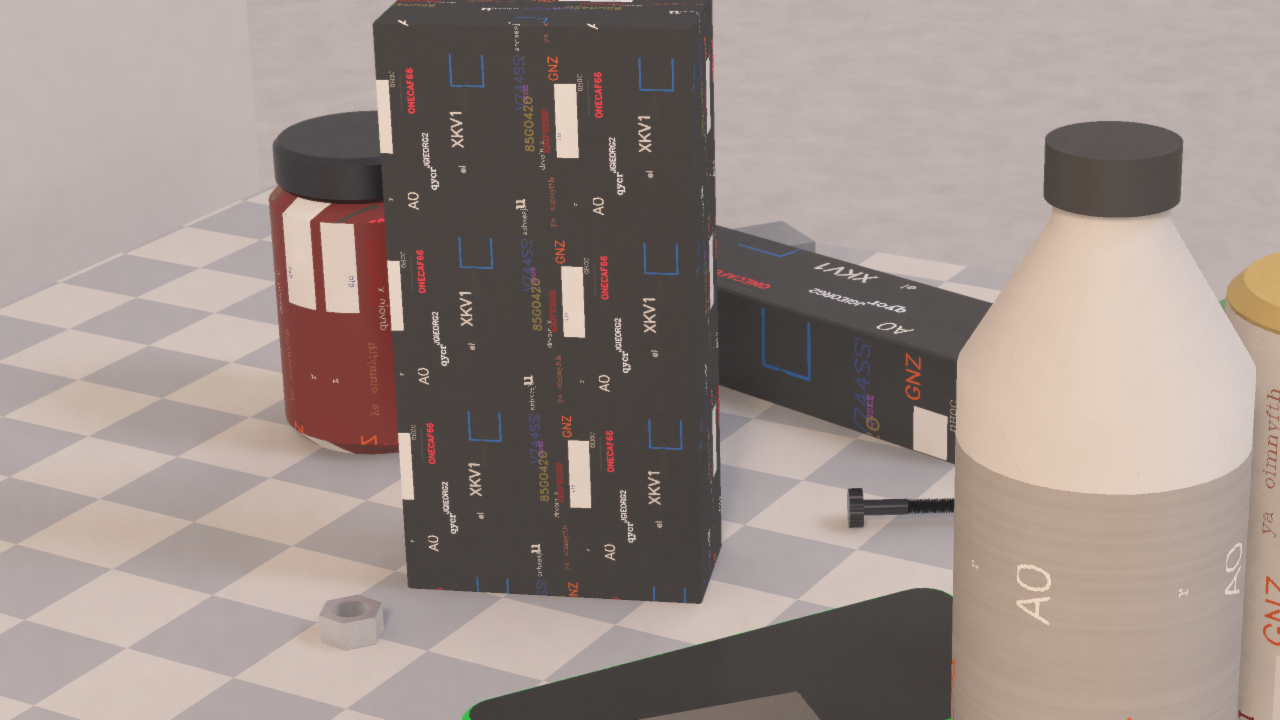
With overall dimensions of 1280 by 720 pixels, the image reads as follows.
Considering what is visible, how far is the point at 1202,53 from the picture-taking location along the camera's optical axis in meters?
3.82

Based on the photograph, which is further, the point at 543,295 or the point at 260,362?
the point at 260,362

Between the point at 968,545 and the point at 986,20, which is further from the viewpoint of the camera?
the point at 986,20

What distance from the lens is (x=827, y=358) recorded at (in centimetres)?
90.5

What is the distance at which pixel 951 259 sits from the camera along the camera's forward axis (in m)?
3.04

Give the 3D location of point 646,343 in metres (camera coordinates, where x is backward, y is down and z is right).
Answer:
(-0.762, -0.005, 0.002)

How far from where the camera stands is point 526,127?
745mm

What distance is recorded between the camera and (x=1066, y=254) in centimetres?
60.4

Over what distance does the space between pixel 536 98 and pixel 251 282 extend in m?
0.34

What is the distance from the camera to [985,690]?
0.63 metres

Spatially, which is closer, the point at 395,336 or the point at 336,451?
the point at 395,336

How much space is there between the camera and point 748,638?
750 mm

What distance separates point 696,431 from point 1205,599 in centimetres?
19.2

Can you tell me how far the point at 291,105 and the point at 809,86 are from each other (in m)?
0.70

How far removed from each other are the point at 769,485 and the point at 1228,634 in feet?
0.85

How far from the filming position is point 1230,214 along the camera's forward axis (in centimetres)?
315.9

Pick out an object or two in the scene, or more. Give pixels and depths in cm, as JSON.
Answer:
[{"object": "bottle", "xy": [1102, 459], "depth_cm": 59.7}, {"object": "nut", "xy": [351, 622], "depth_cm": 76.5}]

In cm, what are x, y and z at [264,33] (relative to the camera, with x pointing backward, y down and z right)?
(-406.4, -48.1, -55.3)
